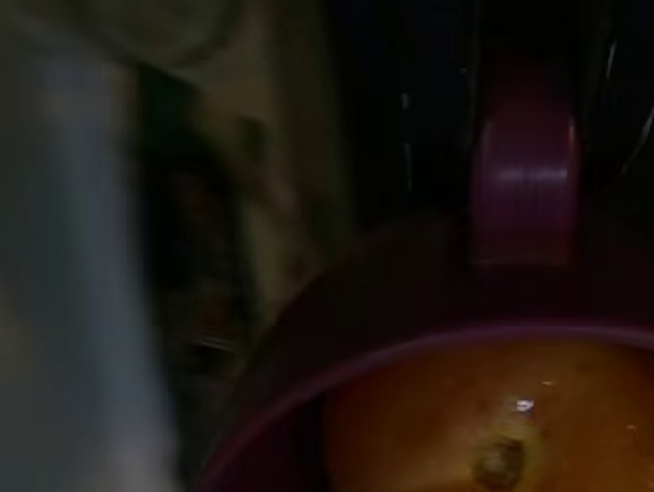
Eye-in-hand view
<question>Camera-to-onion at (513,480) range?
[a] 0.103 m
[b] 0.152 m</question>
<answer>[a] 0.103 m</answer>
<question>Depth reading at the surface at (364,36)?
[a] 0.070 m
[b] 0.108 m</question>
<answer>[a] 0.070 m</answer>
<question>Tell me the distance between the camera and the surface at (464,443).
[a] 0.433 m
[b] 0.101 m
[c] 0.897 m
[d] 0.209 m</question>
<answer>[b] 0.101 m</answer>
